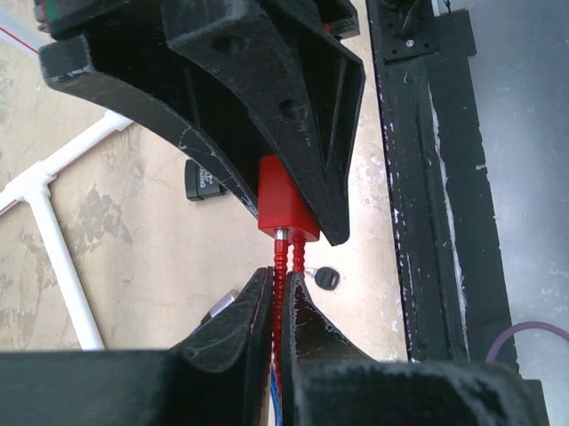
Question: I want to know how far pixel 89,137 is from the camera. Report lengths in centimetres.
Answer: Close to 58.1 centimetres.

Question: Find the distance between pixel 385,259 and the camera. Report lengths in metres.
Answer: Pixel 385,259 sits about 0.451 metres away.

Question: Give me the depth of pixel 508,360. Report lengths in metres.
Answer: It's 0.388 metres away.

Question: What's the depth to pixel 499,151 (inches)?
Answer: About 17.1 inches from the camera.

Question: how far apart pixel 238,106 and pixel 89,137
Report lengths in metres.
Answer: The distance is about 0.513 metres.

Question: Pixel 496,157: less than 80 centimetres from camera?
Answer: yes

